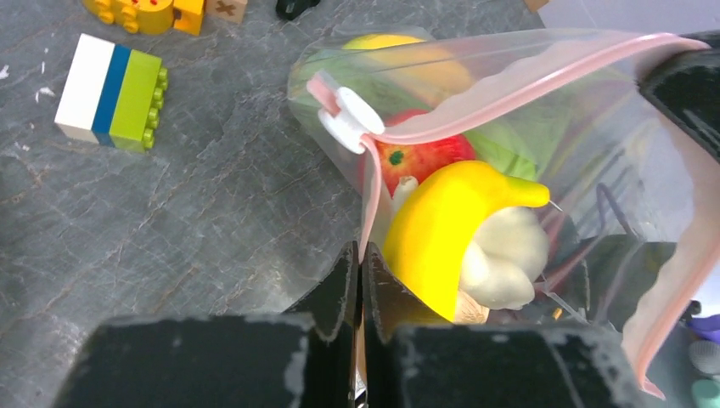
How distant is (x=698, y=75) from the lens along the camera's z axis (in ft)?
0.30

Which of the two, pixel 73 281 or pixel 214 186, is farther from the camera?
pixel 214 186

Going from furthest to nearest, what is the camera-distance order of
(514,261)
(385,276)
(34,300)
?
(34,300) → (514,261) → (385,276)

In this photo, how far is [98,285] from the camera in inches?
9.85

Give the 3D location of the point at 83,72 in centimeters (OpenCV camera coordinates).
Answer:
(-18.5, -8.7, 23.8)

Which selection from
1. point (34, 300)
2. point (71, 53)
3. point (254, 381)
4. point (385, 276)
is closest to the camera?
point (254, 381)

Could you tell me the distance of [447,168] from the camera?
6.53 inches

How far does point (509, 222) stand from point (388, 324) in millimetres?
143

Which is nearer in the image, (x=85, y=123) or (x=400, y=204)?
(x=400, y=204)

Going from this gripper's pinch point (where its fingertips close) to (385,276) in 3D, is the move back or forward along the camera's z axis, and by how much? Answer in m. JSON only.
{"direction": "back", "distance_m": 0.046}

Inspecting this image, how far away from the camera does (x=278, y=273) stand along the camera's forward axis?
1.009 ft

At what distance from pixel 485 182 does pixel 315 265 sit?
193 millimetres

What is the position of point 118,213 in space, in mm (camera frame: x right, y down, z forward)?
(-178, 6, 261)

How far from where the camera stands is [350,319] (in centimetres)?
7.9

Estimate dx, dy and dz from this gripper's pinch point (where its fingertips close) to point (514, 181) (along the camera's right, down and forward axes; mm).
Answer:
(77, -30, 34)

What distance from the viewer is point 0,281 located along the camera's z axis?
228 millimetres

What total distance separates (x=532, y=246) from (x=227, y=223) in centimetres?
22.4

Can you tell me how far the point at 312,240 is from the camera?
32.6 cm

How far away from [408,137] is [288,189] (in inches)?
9.19

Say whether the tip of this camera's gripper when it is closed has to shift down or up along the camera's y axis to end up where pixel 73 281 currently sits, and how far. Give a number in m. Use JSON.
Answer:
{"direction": "down", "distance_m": 0.033}

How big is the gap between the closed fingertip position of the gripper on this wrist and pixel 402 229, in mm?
20

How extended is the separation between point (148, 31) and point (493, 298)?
1.030 ft

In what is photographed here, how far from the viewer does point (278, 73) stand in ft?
1.10

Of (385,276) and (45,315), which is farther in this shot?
(45,315)

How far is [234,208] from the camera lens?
0.30 m

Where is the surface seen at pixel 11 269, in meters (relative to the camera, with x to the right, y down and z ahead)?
(-0.225, 0.041, 0.231)
